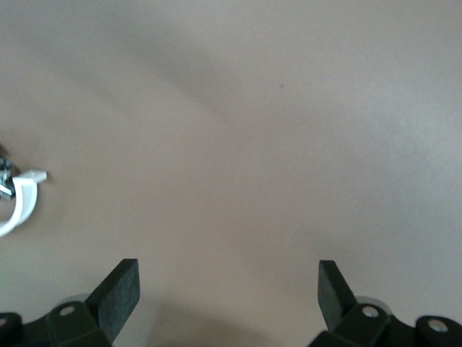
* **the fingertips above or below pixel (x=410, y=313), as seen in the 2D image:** above
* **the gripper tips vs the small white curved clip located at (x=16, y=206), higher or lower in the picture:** lower
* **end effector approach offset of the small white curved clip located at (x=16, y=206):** 20 cm
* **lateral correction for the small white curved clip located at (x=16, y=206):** left: 27 cm
